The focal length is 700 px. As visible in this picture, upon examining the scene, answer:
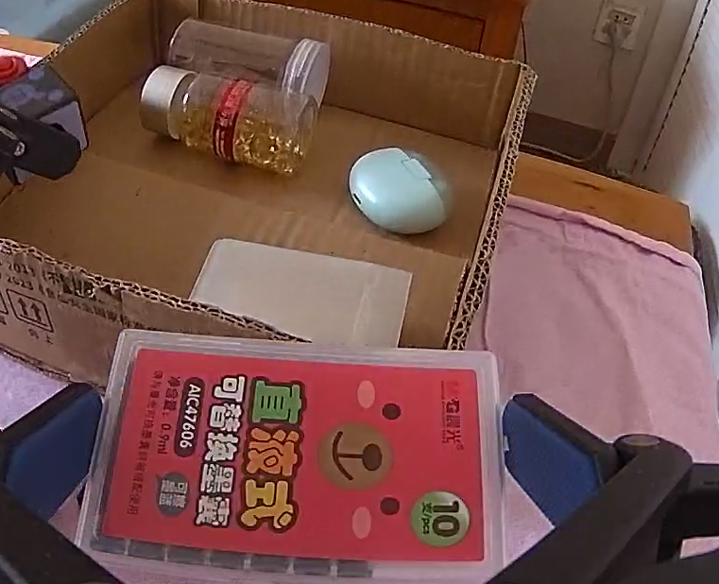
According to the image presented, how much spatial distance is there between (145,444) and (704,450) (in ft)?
0.931

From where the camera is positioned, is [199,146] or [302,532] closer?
[302,532]

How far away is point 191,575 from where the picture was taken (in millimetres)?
106

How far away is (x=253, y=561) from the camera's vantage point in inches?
4.24

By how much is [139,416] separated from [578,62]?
1346 mm

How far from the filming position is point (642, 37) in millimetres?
1214

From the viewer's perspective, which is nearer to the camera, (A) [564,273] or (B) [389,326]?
(B) [389,326]

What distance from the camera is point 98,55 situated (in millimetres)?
386

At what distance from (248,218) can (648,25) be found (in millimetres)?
1140

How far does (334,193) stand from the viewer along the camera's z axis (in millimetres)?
381

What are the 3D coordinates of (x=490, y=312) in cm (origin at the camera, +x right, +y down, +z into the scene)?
(6.6, 1.1, 35.2)

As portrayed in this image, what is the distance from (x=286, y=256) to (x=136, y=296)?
2.87 inches

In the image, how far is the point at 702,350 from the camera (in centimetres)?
35.2

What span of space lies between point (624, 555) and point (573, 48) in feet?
4.471

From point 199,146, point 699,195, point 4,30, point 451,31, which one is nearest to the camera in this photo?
point 199,146

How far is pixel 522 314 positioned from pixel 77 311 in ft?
0.707

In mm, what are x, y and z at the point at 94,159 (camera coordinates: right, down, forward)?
(-151, -74, 376)

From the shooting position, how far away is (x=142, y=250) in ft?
1.095

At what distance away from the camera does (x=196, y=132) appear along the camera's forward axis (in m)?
0.369

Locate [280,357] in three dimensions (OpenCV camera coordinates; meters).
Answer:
(-0.015, 0.012, 0.129)

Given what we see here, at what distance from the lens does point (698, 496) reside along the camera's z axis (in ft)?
0.263

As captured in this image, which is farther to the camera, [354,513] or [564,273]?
[564,273]

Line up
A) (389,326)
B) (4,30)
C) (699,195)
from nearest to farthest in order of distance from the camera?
(389,326) → (4,30) → (699,195)
